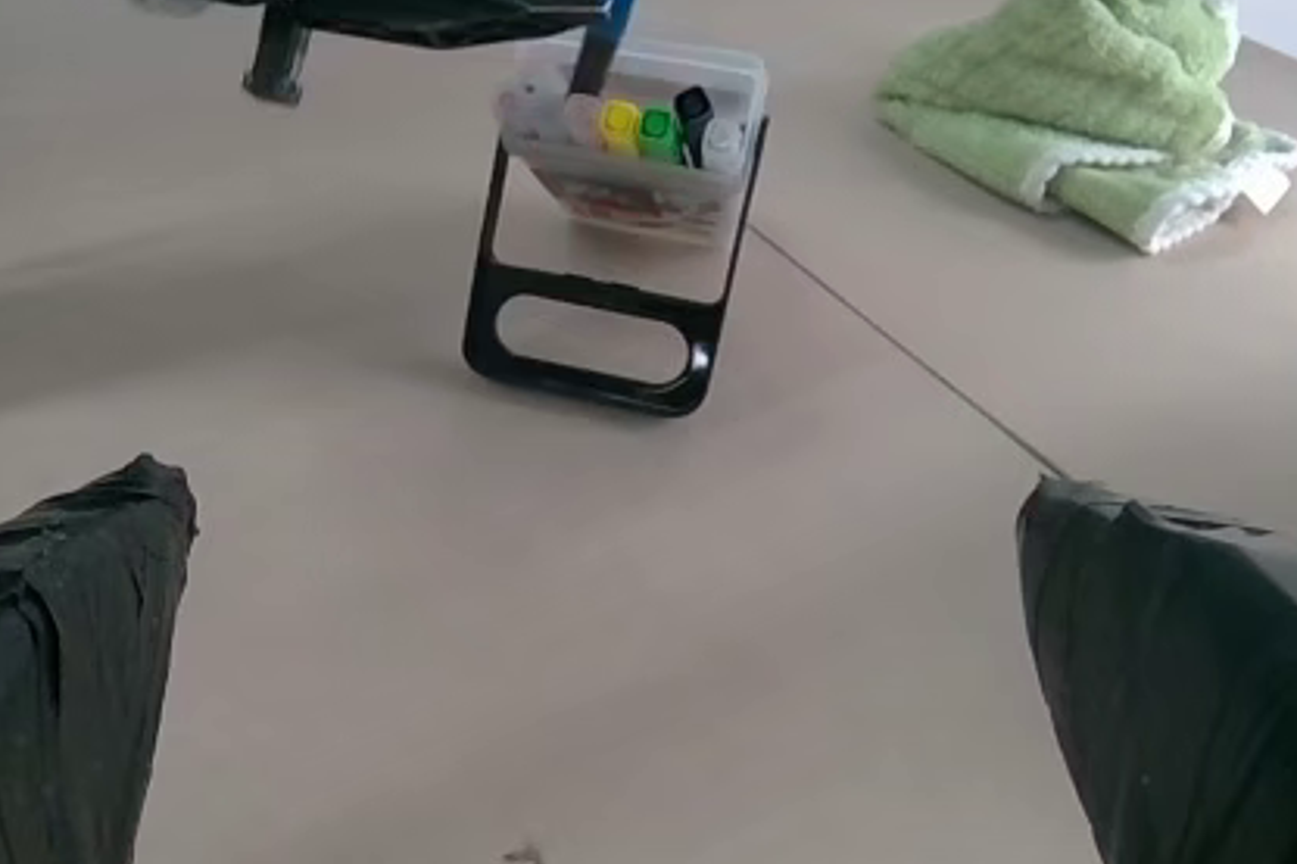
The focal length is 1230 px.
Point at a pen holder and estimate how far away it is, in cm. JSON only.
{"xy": [618, 198], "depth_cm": 37.5}
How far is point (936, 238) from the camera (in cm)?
45.7
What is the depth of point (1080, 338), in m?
0.409
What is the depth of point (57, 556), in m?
0.079
